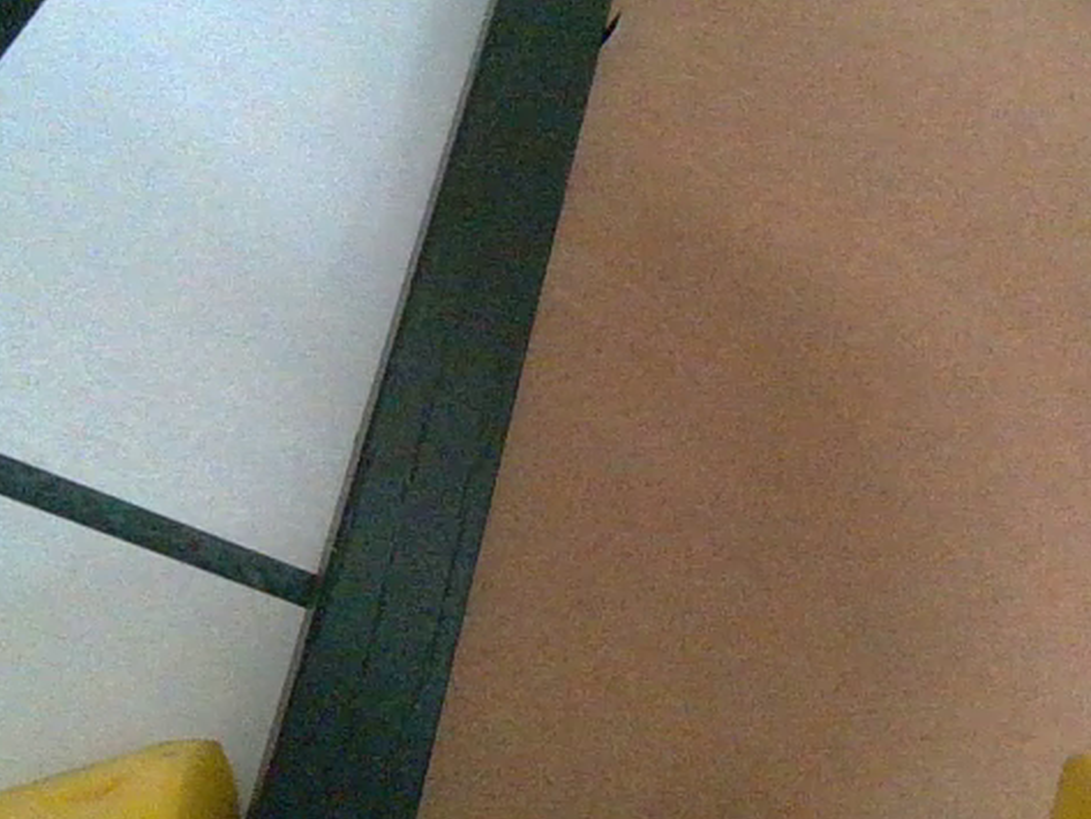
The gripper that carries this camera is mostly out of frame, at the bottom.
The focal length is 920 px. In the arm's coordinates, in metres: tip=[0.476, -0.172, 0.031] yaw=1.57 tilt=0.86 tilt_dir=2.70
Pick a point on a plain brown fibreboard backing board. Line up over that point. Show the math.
Plain brown fibreboard backing board: pixel (939, 469)
Going straight down, the gripper lands at: (553, 785)
Offset right in the image ≈ 0.068 m
Offset up in the image ≈ 0.050 m
Image right, in the arm's axes = (cos(yaw), sin(yaw)) = (cos(1.57), sin(1.57)) = (0.001, 1.000)
Image up, in the arm's axes = (-sin(yaw), cos(yaw)) = (-1.000, 0.001)
Move = offset right · image right + offset up · image up = 0.068 · (0.001, 1.000) + 0.050 · (-1.000, 0.001) = (-0.050, 0.068) m
Goal = tip + move = (0.476, -0.172) + (-0.050, 0.068) = (0.426, -0.104) m
Distance to move = √((-0.050)² + 0.068²) = 0.084 m
Lined up to begin with (within 0.02 m)? 0.084 ≥ 0.02, so no
